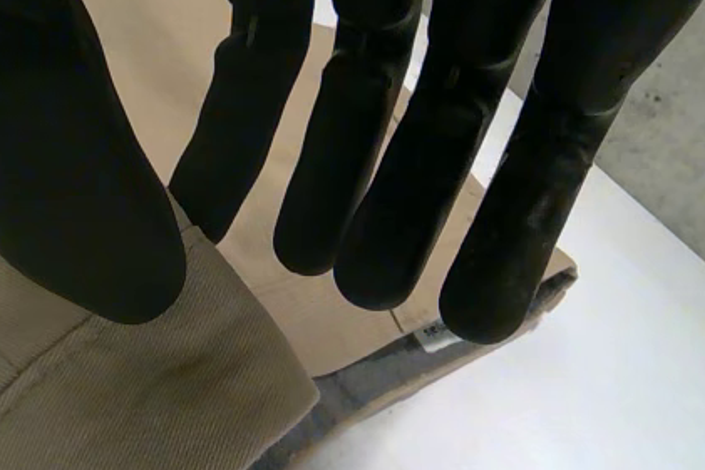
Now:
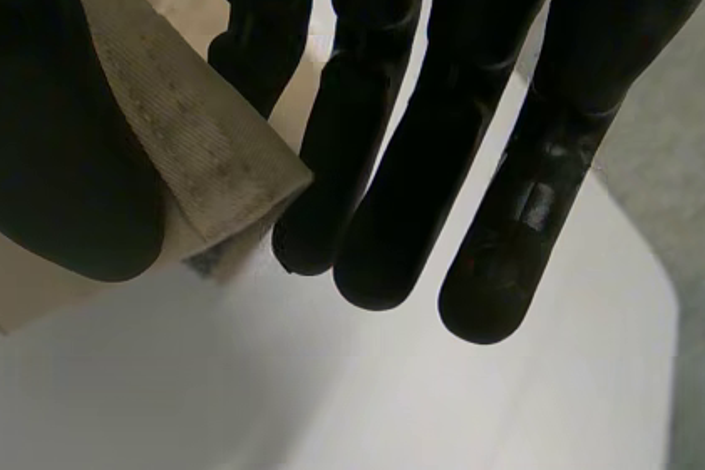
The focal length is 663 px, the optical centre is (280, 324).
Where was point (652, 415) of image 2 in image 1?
out of view
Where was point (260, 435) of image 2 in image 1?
out of view
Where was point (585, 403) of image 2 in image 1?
out of view
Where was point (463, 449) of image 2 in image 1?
out of view
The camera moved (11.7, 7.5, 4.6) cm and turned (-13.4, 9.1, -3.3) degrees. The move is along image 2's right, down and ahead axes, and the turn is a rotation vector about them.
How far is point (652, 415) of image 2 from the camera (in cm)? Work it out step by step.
In image 1: out of view, so can't triangulate
Estimated depth ≈ 46.9 cm
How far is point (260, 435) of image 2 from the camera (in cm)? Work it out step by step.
In image 1: out of view, so can't triangulate
Estimated depth ≈ 23.1 cm
